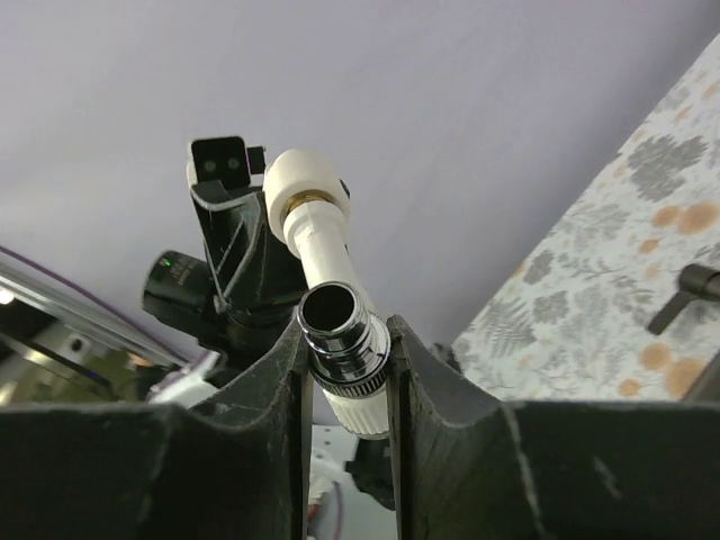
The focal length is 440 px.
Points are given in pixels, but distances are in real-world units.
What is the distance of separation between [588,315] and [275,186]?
0.46 m

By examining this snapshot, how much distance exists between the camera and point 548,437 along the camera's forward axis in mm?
33

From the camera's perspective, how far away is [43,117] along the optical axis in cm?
67.9

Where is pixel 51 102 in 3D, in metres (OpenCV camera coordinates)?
(-0.472, -0.259, 0.670)

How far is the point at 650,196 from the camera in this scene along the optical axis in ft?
1.76

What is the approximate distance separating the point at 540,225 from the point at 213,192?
620 millimetres

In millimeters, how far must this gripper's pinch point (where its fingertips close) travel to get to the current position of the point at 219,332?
263

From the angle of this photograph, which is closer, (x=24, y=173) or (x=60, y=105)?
(x=60, y=105)

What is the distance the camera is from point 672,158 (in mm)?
536

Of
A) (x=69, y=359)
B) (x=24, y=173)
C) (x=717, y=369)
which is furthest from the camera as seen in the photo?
(x=69, y=359)

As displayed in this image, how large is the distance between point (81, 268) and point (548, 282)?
78.7 cm

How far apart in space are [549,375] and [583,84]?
0.45 meters

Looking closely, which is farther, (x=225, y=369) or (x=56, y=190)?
(x=56, y=190)

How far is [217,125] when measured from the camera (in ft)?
2.26

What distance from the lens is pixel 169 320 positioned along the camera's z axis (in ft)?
1.24

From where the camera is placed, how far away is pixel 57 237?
2.501 feet

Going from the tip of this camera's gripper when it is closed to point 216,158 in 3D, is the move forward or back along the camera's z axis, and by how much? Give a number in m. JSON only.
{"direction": "forward", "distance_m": 0.188}

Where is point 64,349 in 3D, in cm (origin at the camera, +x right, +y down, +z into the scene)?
(-53.5, 14.2, 79.5)

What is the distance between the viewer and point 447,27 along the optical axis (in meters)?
0.64

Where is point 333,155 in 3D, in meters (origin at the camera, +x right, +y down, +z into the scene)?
(-0.040, -0.186, 0.710)

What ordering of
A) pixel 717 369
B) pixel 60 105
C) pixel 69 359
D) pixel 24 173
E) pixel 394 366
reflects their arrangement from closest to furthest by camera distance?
pixel 394 366, pixel 717 369, pixel 60 105, pixel 24 173, pixel 69 359

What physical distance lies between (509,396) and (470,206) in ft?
1.06

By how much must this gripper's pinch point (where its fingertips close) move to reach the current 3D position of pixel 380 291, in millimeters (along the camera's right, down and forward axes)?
(44, 20, 660)

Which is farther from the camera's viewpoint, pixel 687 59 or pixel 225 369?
pixel 687 59

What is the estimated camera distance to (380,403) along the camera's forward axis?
0.13 meters

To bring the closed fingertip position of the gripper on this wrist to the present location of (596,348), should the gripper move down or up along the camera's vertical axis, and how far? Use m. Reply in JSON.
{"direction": "down", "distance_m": 0.068}
